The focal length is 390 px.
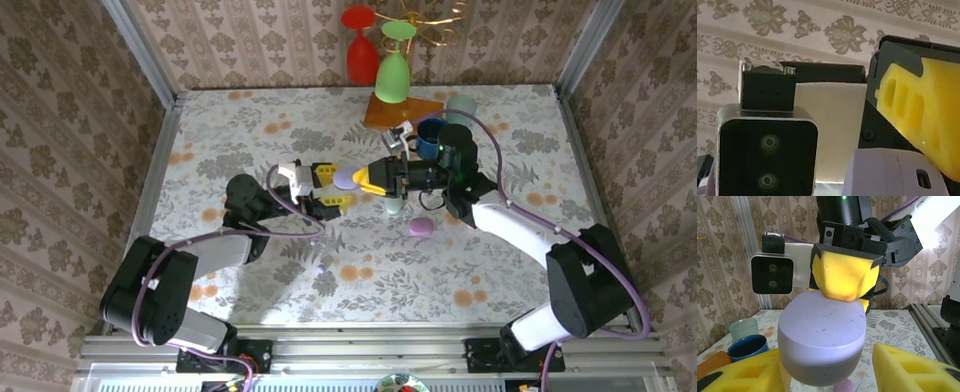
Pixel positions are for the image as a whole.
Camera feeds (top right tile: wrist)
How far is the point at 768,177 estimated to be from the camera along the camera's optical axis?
17.1 centimetres

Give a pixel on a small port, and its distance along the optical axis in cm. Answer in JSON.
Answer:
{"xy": [923, 180], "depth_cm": 9.2}

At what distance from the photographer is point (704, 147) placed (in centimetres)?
79.7

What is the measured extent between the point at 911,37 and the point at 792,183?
0.54 metres

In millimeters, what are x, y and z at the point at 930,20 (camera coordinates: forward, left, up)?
(658, -174, 133)

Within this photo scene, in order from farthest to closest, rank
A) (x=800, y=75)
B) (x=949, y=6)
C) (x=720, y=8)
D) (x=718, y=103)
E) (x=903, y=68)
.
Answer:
(x=718, y=103), (x=720, y=8), (x=949, y=6), (x=800, y=75), (x=903, y=68)

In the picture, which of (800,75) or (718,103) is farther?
(718,103)

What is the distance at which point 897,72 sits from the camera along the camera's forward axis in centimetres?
12.6

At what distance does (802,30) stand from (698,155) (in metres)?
0.33

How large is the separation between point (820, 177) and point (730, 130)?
5.7cm

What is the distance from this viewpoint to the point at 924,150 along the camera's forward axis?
10.4 centimetres

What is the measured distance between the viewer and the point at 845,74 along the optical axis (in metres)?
0.20

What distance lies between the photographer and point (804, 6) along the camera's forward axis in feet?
2.20

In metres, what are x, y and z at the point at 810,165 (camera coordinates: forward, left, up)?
(0.174, 0.008, -0.030)

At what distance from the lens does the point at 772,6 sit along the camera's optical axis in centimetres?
67.8

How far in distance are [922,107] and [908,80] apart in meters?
0.01

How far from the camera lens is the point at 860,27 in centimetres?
67.6

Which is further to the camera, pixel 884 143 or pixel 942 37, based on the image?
pixel 942 37
